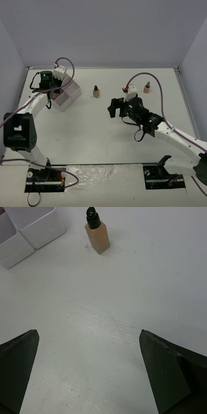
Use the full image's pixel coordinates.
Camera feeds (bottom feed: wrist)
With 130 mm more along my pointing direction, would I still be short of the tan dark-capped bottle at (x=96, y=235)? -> yes
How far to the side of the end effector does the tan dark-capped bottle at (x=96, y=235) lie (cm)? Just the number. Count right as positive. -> 1.5
